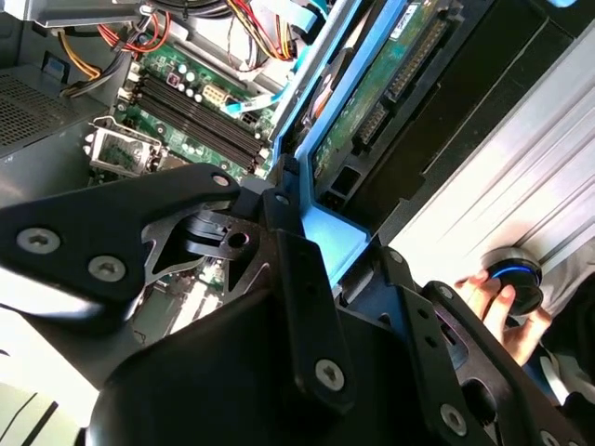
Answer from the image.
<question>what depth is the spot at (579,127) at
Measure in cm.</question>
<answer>35.2 cm</answer>
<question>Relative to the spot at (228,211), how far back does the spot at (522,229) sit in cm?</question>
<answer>30.5 cm</answer>
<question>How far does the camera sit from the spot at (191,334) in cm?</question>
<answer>6.7 cm</answer>
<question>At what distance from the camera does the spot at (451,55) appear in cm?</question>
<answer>10.2 cm</answer>
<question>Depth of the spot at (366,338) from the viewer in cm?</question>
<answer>8.7 cm</answer>
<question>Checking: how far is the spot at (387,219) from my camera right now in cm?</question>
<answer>12.9 cm</answer>
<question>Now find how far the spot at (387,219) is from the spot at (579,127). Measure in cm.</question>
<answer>34.2 cm</answer>
